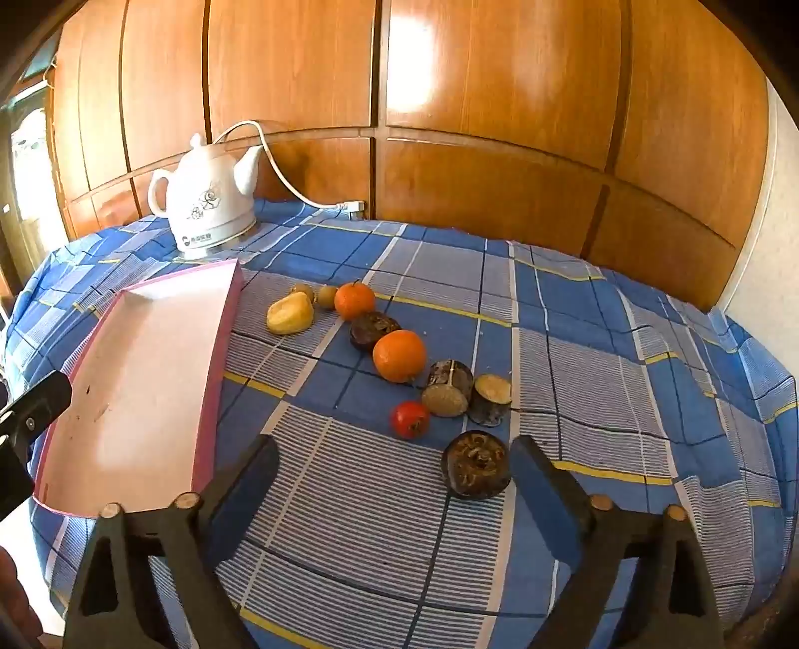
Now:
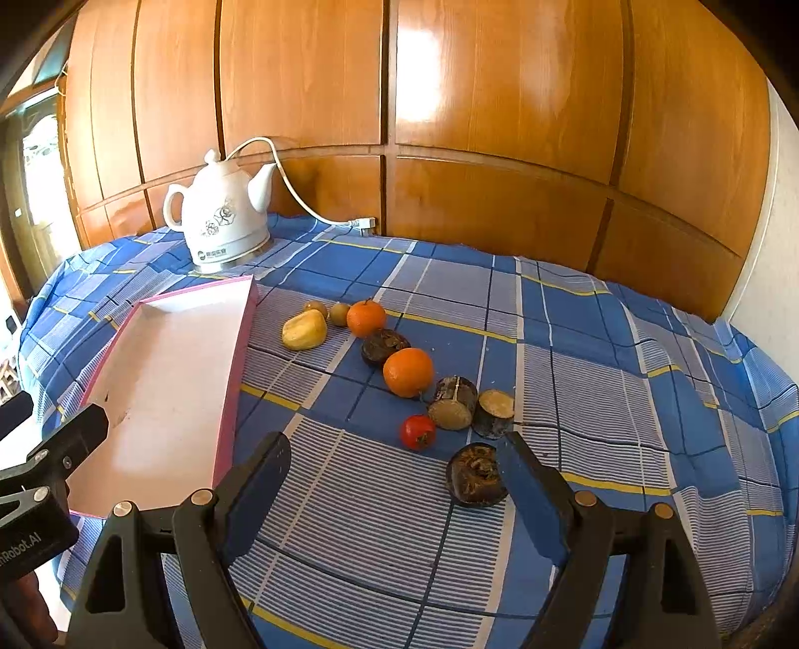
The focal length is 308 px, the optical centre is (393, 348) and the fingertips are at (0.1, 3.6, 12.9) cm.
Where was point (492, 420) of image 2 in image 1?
[489, 407]
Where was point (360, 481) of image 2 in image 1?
[350, 473]
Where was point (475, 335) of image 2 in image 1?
[468, 318]
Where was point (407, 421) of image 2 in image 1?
[398, 407]
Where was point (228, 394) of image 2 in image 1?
[210, 382]
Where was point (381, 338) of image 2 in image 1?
[370, 321]
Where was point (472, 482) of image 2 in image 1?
[469, 472]
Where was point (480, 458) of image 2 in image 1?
[478, 446]
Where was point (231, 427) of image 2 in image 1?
[213, 417]
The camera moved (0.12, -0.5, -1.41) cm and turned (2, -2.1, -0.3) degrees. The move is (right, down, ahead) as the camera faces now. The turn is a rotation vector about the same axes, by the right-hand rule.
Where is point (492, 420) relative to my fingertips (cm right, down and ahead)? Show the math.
Same point in image 1: (489, 407)
Lens distortion: too large to triangulate
Depth by eye ≈ 21.7 cm
Right of the camera ≈ 7.4 cm
Down from the camera ≈ 5.4 cm
Offset = (right, down, depth) - fingertips = (7.4, 5.4, 21.7) - (0.1, 3.6, 12.9) = (7.3, 1.8, 8.8) cm
Would closing now pinch that exact spot? no
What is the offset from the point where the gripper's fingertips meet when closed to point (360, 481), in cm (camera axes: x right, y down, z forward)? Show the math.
Same point in image 1: (350, 473)
Lens distortion: small
Corrected for the turn = (350, 473) rotated by (-2, 2.1, 0.3) degrees = (360, 485)
Parallax in y = 485 - 481 = 4 px, too small to triangulate
Depth by eye ≈ 19.8 cm
Right of the camera ≈ -2.3 cm
Down from the camera ≈ 9.2 cm
Offset = (right, down, depth) - fingertips = (-2.3, 9.2, 19.8) - (0.1, 3.6, 12.9) = (-2.4, 5.6, 6.9) cm
Would closing now pinch that exact spot? no
